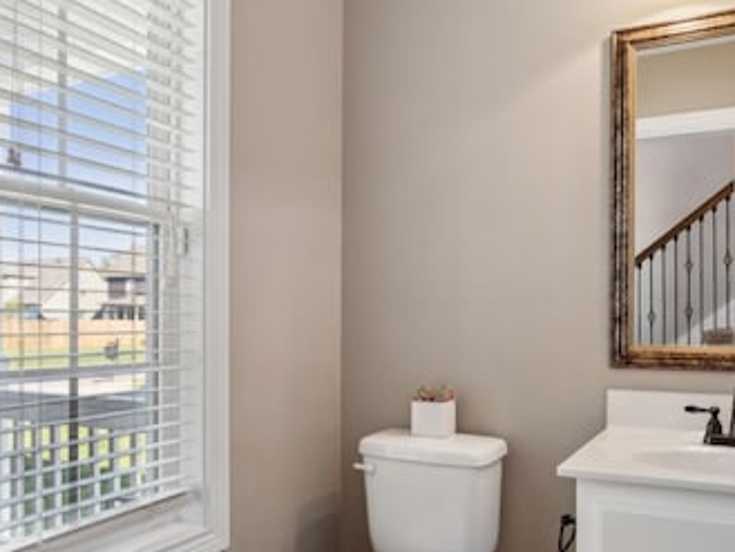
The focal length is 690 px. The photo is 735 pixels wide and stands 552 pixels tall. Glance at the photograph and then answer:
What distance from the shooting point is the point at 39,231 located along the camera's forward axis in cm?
145

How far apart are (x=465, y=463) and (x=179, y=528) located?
76 centimetres

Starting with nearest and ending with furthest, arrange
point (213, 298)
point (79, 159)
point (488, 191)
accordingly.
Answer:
point (79, 159)
point (213, 298)
point (488, 191)

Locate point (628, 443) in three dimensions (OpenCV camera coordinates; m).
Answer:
(0.66, 0.42, 1.69)

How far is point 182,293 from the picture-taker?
5.77 ft

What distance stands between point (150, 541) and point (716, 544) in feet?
4.08

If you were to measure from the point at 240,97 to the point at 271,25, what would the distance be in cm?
28

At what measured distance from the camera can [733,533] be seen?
4.27 feet

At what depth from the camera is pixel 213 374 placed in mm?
1780

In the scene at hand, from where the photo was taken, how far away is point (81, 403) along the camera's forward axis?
1.53 metres

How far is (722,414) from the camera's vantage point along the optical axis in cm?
177

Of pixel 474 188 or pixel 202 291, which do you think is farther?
pixel 474 188

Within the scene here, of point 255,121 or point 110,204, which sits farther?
point 255,121

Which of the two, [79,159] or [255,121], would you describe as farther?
[255,121]

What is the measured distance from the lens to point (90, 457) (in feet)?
5.06

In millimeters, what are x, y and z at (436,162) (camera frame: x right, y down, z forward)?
(223, -355, 2222)

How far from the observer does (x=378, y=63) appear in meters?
2.35

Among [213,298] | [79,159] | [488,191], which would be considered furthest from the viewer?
[488,191]

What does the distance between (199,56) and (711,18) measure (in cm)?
134

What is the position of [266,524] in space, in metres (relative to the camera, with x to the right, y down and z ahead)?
(-0.29, 0.72, 1.97)

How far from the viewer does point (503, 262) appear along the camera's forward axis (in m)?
2.10

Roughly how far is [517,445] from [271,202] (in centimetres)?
102

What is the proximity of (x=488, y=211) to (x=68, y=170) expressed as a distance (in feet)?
3.85
